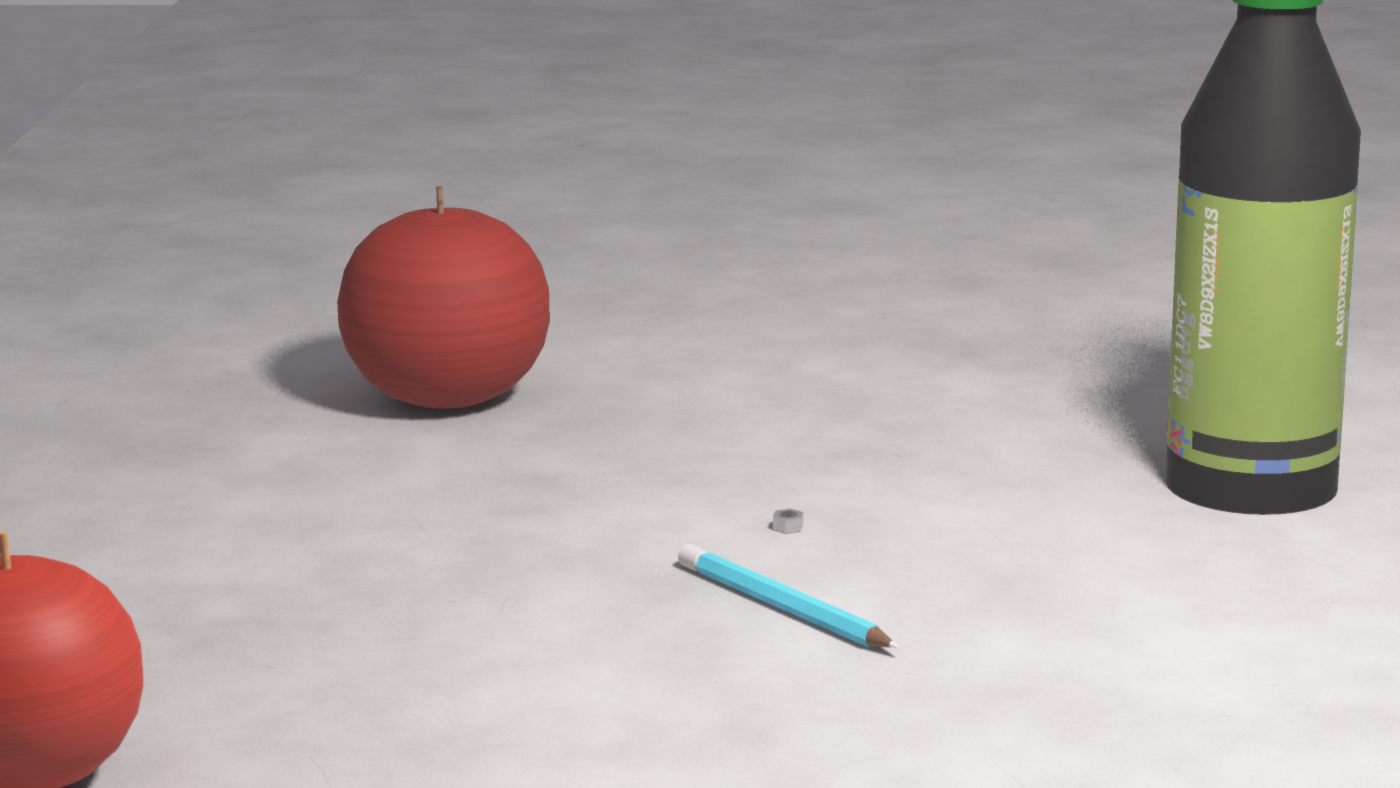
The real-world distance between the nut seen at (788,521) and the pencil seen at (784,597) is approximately 6.9 centimeters.
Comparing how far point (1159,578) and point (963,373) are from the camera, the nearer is point (1159,578).
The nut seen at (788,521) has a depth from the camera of 97.3 centimeters.
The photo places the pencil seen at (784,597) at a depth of 90.8 centimeters.
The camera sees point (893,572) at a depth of 94.1 centimeters.
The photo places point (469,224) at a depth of 108.0 centimeters.
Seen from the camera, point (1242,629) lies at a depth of 89.4 centimeters.
